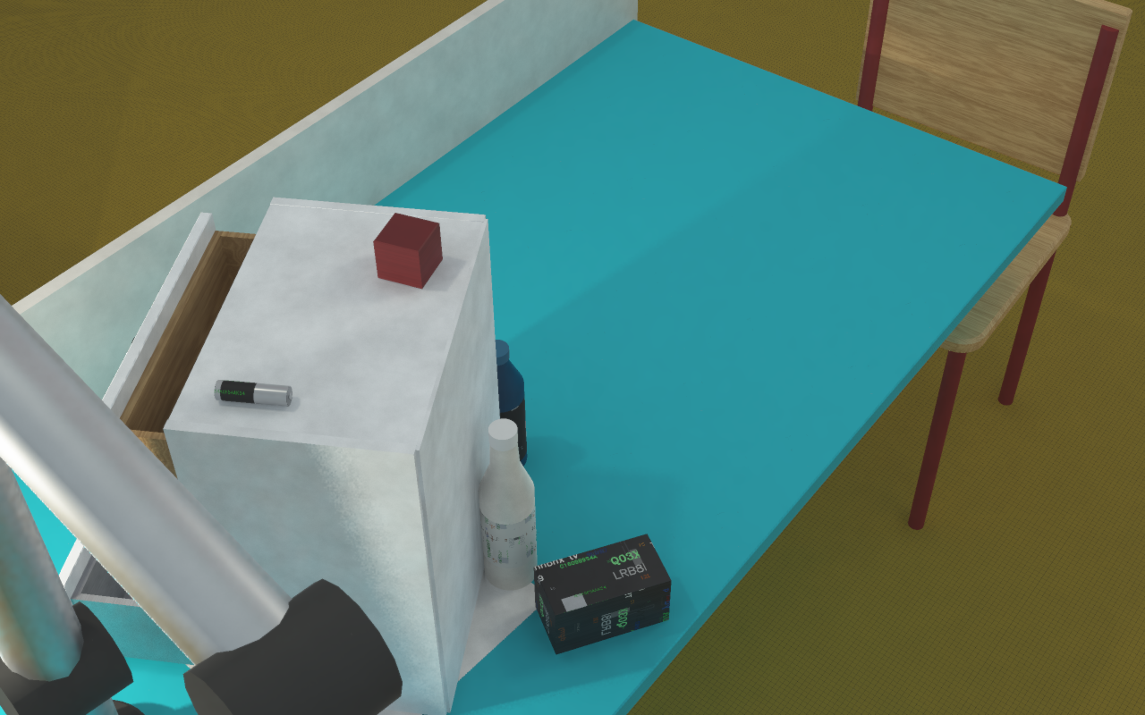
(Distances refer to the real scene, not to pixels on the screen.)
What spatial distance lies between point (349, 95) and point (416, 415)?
2.824 feet

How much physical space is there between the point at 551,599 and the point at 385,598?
0.713 feet

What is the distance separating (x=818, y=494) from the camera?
8.667 feet

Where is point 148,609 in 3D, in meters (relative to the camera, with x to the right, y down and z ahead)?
(-0.268, 0.160, 0.924)

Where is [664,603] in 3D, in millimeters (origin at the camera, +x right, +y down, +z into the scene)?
(99, 267, 1577)

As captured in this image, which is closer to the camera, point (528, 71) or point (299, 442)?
point (299, 442)

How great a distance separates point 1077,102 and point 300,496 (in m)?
1.59

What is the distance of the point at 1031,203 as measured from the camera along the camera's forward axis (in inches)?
84.01

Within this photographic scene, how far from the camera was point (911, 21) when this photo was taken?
8.039ft

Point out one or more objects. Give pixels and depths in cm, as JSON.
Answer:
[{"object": "bottle", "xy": [507, 512], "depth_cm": 154.0}, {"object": "cube", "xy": [408, 250], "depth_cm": 136.1}]

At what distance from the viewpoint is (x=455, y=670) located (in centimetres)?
152.8

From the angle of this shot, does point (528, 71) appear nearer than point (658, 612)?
No

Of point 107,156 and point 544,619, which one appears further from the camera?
point 107,156

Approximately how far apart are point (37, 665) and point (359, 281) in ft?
1.49

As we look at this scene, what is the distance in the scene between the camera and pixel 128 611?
149.8 centimetres

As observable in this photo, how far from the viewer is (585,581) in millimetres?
1551

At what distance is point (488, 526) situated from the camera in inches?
61.69

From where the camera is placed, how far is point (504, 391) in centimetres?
166.7
